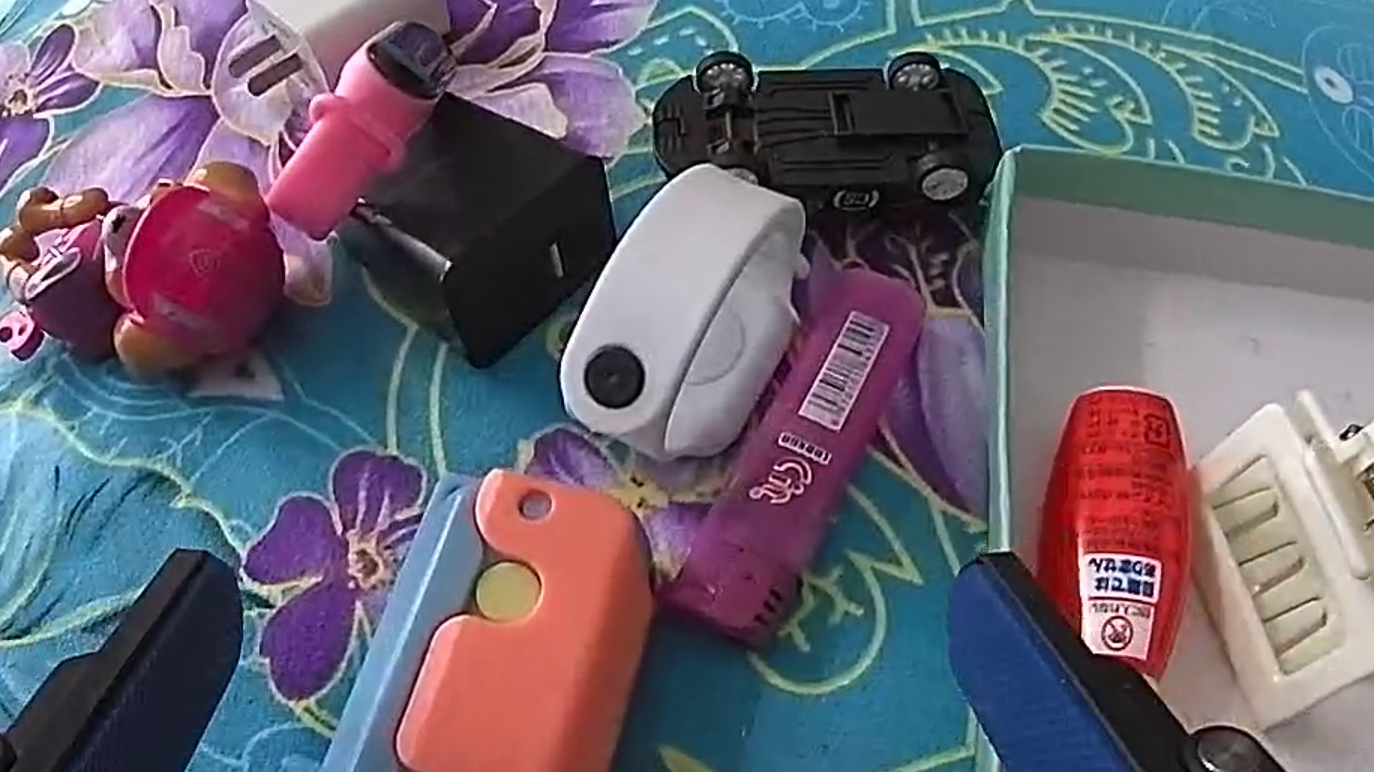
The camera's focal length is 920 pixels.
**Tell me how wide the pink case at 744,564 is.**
2.0cm.

